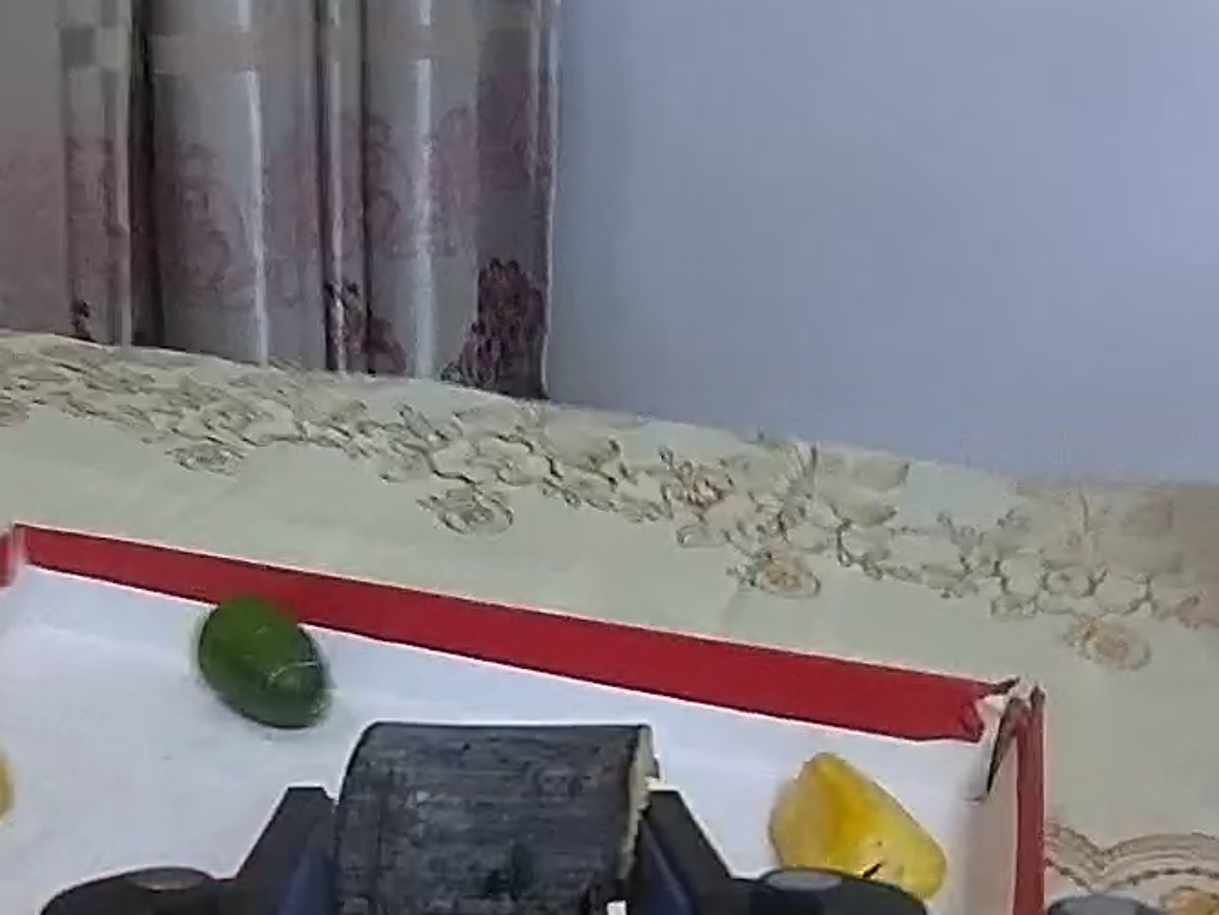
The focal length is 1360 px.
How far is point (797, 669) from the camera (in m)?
0.36
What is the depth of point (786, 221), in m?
1.20
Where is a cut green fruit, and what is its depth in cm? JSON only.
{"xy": [252, 653], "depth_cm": 37.7}
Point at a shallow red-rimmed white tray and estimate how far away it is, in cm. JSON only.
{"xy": [50, 637], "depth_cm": 42.9}
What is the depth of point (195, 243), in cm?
100.4
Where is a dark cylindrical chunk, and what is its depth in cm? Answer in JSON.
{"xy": [485, 843], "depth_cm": 13.0}
